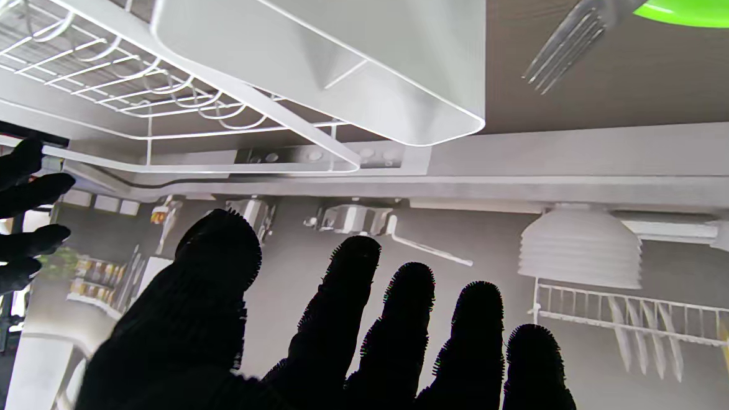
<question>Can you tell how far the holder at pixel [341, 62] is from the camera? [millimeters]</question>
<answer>179 millimeters</answer>
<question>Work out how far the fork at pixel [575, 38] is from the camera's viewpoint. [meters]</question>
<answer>0.148 meters</answer>
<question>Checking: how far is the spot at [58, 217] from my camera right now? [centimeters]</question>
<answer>83.4 centimeters</answer>
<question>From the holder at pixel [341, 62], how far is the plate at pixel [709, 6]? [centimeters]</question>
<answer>15.9 centimeters</answer>
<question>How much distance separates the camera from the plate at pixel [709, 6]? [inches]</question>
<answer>5.6 inches</answer>
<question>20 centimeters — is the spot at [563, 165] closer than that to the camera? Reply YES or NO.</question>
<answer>NO</answer>
